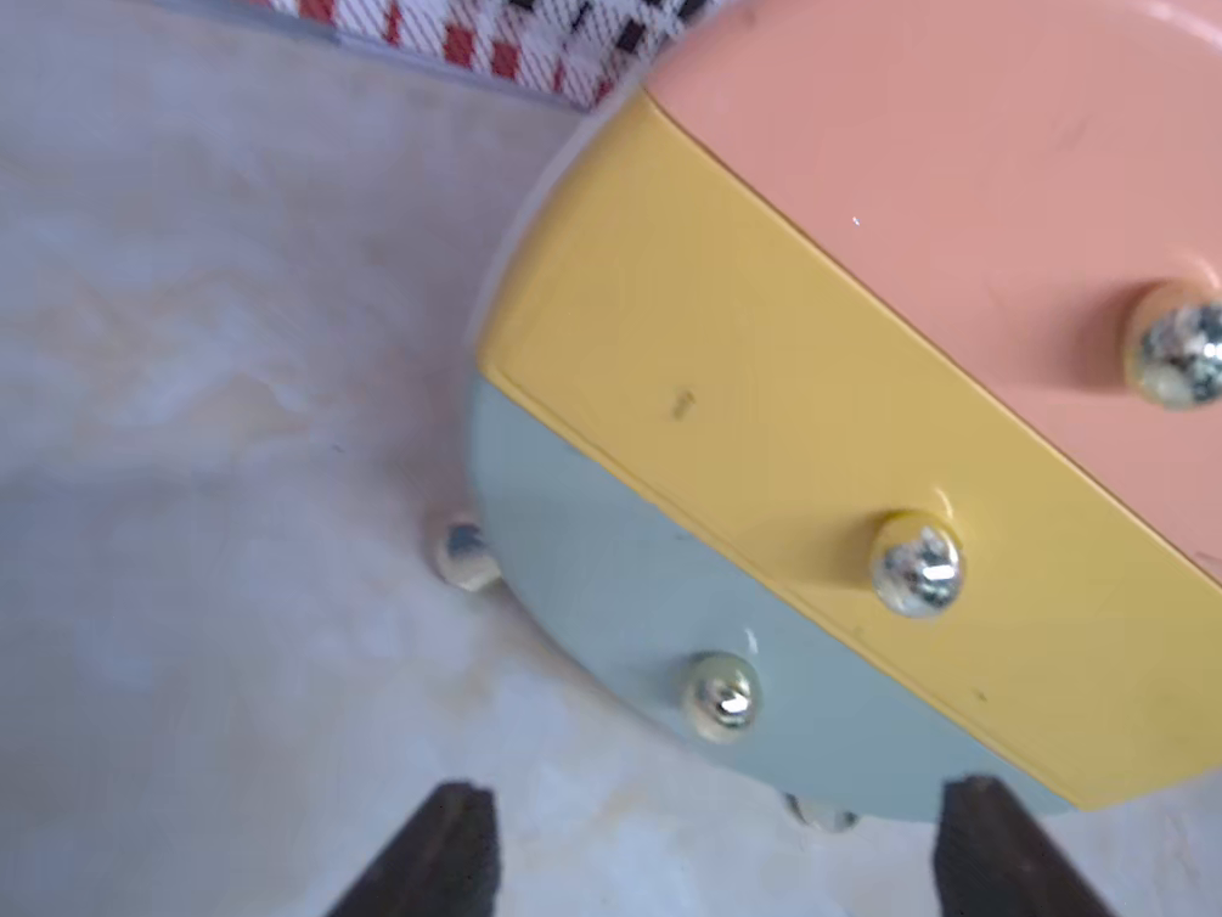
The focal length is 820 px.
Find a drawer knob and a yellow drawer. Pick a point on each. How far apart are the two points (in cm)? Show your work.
Drawer knob: at (919, 560), depth ≈ 18.4 cm
Yellow drawer: at (676, 336), depth ≈ 17.8 cm
Gap across the image ≈ 7.2 cm
Depth gap = 18.4 - 17.8 = 0.6 cm
Distance = √(gap across the image² + depth gap²) = √(7.2² + 0.6²) = 7.2 cm
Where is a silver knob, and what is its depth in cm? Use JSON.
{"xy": [1187, 347], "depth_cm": 14.9}
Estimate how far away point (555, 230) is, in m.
0.17
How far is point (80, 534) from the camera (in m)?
0.22
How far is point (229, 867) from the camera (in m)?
0.20
